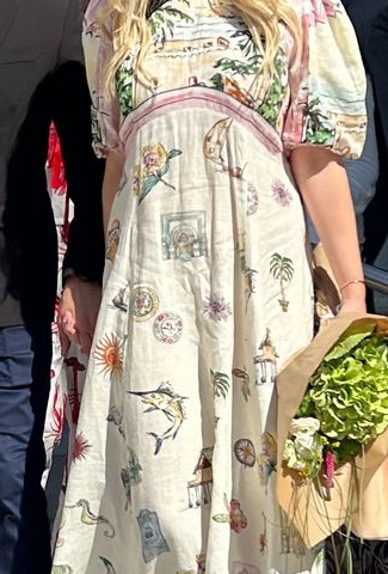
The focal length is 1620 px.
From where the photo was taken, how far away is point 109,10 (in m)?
3.23

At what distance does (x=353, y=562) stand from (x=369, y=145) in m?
1.37

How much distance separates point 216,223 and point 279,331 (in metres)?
0.25

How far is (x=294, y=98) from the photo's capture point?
319cm

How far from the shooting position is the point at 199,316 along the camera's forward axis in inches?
125

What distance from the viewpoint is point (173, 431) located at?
10.4ft

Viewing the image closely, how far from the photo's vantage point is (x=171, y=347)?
3.16 metres

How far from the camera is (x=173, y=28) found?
3.16 m

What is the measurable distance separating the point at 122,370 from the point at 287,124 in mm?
584

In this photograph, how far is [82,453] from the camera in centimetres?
328

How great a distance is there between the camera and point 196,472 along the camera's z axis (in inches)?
126

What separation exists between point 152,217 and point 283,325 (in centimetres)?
33

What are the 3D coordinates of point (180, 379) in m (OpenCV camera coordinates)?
(-0.03, 0.18, 3.17)

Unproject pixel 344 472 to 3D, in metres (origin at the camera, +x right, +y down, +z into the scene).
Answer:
(0.28, 0.35, 3.05)

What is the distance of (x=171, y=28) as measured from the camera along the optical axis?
3164 mm

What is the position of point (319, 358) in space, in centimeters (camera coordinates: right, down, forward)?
(23, 13, 302)

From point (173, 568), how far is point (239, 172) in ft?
2.63

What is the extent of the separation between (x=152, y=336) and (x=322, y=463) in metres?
0.42
